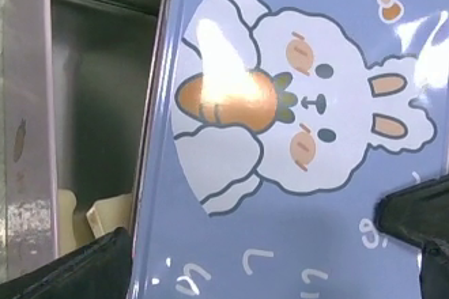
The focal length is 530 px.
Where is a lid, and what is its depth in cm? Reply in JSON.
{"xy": [301, 102], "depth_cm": 19.2}
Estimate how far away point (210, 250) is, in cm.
17.8
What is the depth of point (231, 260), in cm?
18.0
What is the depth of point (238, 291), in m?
0.180
